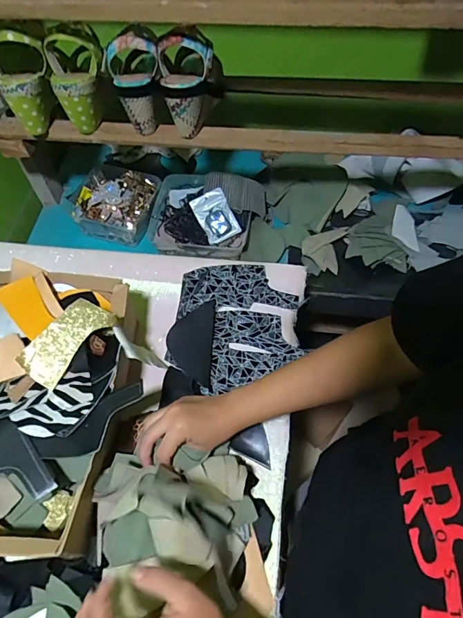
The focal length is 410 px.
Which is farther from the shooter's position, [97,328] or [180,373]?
[180,373]

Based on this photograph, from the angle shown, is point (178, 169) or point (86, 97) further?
point (178, 169)

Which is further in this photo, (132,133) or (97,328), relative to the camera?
(132,133)

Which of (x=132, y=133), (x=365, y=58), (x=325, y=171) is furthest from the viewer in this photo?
(x=325, y=171)

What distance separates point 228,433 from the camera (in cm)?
48.1

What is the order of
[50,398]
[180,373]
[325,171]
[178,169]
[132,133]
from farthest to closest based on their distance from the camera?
[178,169], [325,171], [132,133], [180,373], [50,398]

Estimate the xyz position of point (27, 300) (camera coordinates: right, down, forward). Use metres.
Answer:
(-0.258, -0.011, 0.523)

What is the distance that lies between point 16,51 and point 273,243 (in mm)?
537

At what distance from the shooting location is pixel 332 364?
1.428ft

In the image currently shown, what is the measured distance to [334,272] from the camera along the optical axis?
0.821 meters

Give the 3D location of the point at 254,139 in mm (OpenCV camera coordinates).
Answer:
(37, -270, 657)

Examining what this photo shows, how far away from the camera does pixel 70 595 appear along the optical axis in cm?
44.2

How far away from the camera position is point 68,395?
0.478 metres

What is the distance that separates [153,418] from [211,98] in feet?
1.680

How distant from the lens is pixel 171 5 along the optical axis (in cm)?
50.0

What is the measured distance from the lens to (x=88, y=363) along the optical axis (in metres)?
0.492

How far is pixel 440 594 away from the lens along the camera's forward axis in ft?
0.626

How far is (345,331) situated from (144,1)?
37.11 inches

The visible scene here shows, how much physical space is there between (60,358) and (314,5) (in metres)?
0.510

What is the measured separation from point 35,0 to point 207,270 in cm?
40.7

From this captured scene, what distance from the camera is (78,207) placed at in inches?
33.10

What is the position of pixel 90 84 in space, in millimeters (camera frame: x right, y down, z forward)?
(-205, -325, 600)

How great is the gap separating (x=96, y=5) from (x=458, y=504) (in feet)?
2.031
